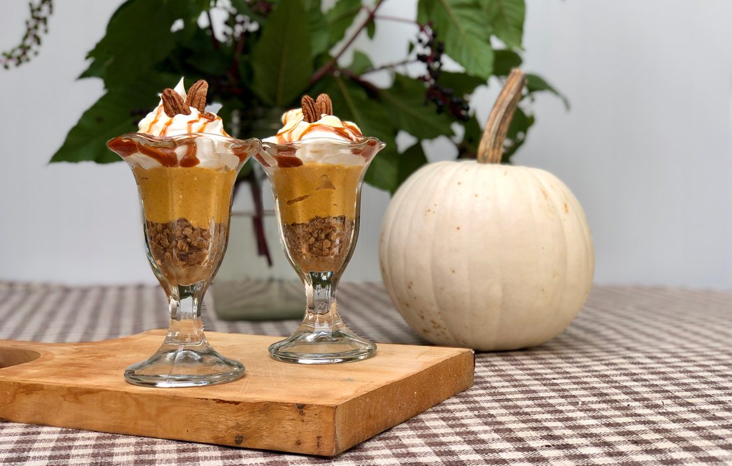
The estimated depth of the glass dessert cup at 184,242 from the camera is 912 mm.
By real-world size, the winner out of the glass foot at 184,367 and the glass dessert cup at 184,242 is the glass dessert cup.
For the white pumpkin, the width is 184 mm.
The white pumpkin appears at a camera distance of 1132 mm.
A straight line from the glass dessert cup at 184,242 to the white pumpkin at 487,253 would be 314 mm long.
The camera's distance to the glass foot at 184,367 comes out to 924 mm.
